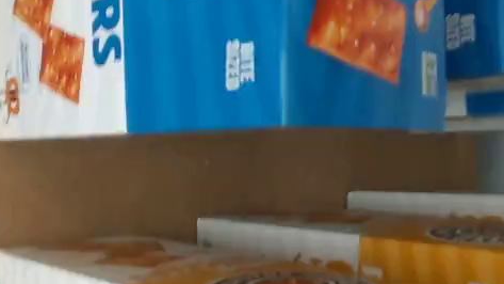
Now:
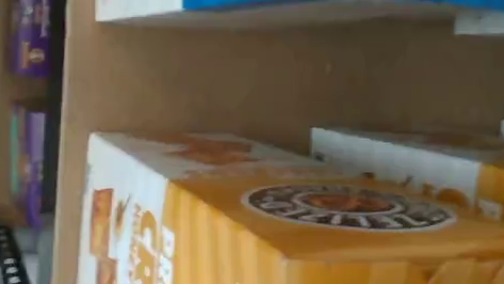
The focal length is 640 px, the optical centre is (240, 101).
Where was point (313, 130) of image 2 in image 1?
[199, 221]
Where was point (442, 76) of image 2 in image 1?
[298, 160]
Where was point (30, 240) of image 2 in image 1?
out of view
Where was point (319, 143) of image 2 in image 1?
[207, 232]
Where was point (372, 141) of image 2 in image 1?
[259, 226]
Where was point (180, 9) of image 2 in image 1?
[123, 132]
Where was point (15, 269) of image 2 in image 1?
out of view
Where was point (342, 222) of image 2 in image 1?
out of view
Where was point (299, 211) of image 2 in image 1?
out of view
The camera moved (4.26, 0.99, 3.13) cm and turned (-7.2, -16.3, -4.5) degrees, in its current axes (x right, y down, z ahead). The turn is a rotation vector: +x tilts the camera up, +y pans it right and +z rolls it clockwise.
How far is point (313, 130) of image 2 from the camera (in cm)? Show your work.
Match in image 1: (199, 221)
Lens distortion: small
Without the rotation = (199, 221) rotated by (7.2, 16.3, 4.5) degrees = (376, 144)
Disparity in x = 376 - 313 = 63 px
Pixels from centre = 376 - 240 = 136 px
Depth = (focal length * move right - pixels from centre * move ahead) / disparity = (640 * 4.26 - 136 * 3.13) / 63 = (2726.4 - 425.68) / 63 = 2300.72 / 63 = 36.5 cm
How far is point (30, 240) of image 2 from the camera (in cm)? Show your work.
Match in image 1: out of view, so can't triangulate
Estimated depth: about 95.2 cm
